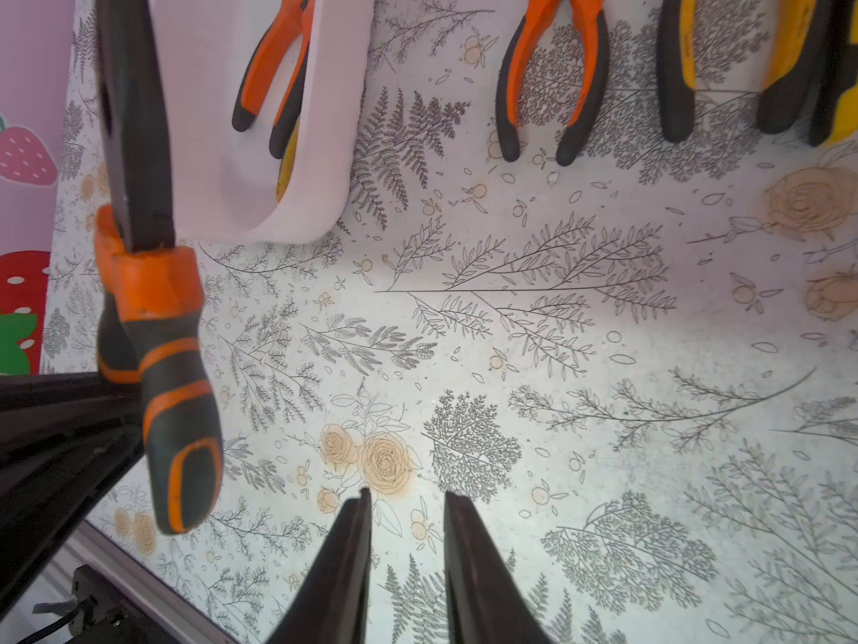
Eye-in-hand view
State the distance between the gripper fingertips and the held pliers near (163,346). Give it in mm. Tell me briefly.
About 75 mm.
